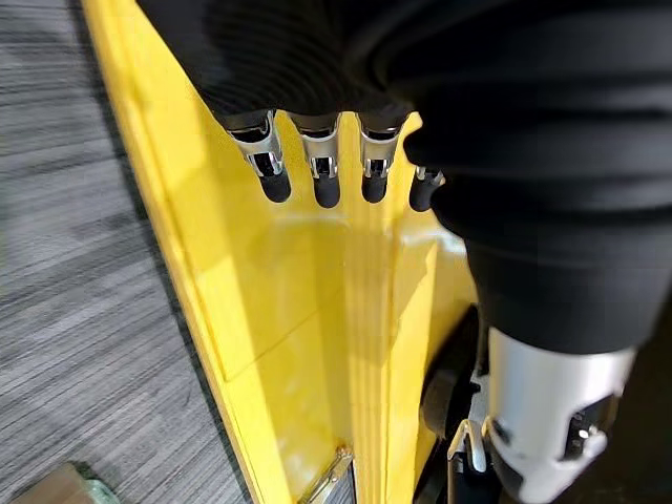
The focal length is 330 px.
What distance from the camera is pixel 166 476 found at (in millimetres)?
691

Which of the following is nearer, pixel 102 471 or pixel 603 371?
pixel 603 371

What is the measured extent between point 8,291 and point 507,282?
0.604 m

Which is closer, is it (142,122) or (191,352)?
(142,122)

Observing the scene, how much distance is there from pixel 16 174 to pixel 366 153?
0.498m

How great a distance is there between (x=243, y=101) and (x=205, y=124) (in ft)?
1.296

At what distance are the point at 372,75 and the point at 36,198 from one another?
0.555 meters

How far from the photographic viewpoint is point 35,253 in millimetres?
446

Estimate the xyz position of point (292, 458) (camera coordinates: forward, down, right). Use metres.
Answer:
(0.770, 0.440, -0.119)

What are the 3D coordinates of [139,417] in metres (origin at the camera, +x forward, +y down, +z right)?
(0.619, 0.277, -0.384)

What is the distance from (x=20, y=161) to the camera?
409 mm

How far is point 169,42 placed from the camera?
7.1 cm

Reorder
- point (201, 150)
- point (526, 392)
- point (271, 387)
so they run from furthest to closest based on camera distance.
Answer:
1. point (271, 387)
2. point (201, 150)
3. point (526, 392)

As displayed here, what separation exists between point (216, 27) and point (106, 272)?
577 mm

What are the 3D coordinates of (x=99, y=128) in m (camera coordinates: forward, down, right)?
(0.462, -0.199, -0.342)

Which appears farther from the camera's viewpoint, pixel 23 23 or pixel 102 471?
pixel 102 471

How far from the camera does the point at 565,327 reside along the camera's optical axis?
2.26 inches

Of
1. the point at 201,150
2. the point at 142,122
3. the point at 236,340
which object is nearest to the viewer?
the point at 142,122

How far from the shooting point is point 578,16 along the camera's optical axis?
0.126ft

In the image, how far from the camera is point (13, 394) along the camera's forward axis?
0.455 m

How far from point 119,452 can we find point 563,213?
2.565 ft

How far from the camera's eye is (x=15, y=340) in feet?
1.475

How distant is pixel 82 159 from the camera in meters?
0.456
